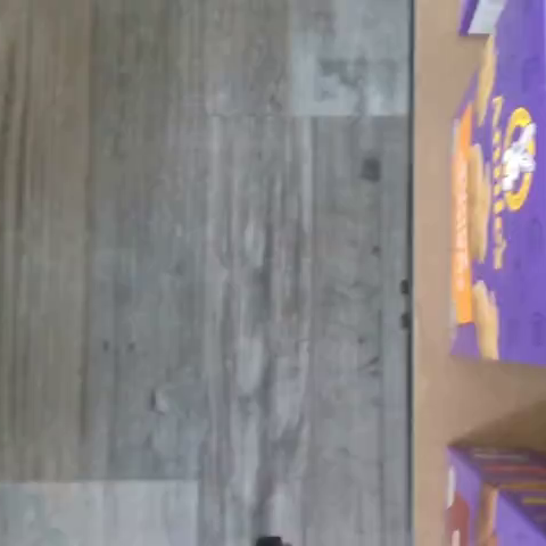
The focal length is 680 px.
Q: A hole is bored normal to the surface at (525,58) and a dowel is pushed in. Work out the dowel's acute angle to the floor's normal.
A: 86 degrees
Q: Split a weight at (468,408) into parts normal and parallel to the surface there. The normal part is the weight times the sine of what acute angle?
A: 90 degrees
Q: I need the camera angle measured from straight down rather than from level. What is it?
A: 10 degrees
